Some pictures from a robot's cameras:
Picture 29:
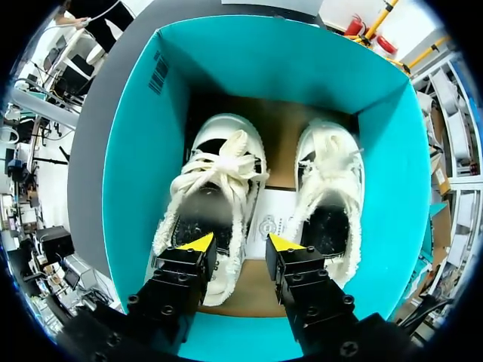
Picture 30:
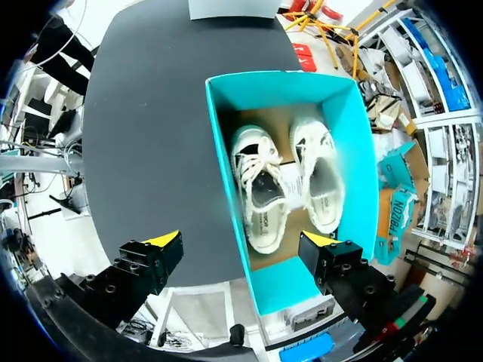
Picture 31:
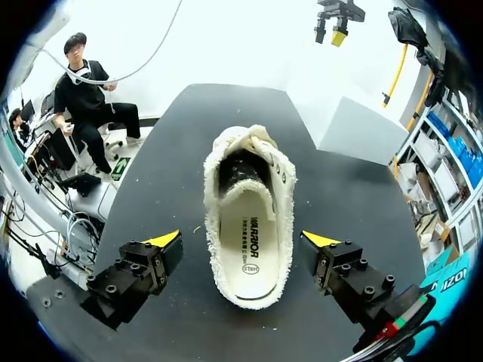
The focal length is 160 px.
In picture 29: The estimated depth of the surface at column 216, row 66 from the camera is 0.152 m.
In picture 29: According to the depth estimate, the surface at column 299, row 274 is 0.071 m from the camera.
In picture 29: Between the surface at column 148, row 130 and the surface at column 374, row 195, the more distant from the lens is the surface at column 374, row 195.
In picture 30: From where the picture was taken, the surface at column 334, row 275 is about 0.061 m away.
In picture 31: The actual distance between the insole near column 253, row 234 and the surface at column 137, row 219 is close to 0.163 m.
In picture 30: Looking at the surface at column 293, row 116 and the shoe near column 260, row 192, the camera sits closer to the shoe near column 260, row 192.
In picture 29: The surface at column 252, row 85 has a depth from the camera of 0.190 m.
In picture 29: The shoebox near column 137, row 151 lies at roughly 0.108 m from the camera.
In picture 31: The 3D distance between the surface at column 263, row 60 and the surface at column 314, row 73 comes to 1.086 m.
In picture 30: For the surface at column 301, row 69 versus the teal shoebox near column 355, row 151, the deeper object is the surface at column 301, row 69.
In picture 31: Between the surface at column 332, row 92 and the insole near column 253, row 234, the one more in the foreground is the insole near column 253, row 234.
